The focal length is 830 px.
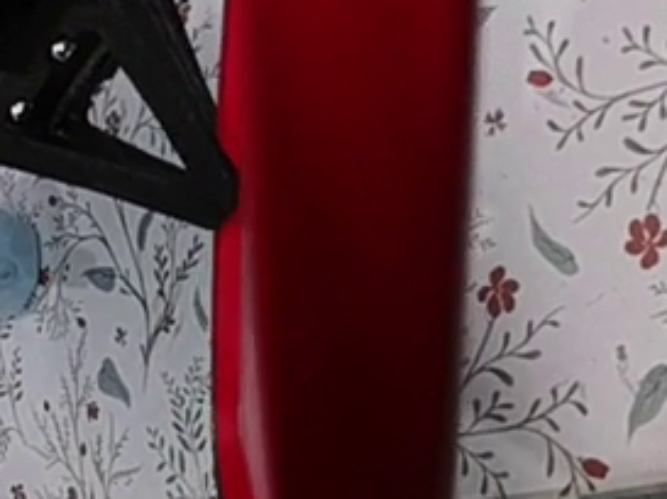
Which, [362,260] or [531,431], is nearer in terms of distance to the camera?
[362,260]

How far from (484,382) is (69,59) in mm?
199

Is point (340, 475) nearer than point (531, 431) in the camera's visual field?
Yes

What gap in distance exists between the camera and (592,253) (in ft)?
0.990

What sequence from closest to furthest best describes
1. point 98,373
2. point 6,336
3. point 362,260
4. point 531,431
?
1. point 362,260
2. point 531,431
3. point 98,373
4. point 6,336

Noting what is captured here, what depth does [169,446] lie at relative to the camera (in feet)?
1.373

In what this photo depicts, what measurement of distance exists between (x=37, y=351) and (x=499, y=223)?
0.313m

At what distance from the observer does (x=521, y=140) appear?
324 millimetres

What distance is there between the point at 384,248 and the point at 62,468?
47.7 centimetres

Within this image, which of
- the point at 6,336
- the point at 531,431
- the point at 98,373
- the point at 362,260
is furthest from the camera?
the point at 6,336

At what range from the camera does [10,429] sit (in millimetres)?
507

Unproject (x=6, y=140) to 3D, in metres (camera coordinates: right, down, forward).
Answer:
(-0.089, -0.030, 0.215)

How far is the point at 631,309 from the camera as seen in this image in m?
0.290

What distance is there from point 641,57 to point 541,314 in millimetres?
106

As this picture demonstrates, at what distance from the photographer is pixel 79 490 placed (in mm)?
460

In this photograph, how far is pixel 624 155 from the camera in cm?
29.8

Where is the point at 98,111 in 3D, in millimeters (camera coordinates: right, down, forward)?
(-141, -84, 485)

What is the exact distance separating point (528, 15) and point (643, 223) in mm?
100

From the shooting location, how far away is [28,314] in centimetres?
50.7

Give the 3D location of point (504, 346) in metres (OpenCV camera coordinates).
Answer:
(0.067, 0.037, 0.318)

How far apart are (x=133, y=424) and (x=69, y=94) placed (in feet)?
0.833

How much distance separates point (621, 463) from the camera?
0.284 meters

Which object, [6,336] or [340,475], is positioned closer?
[340,475]
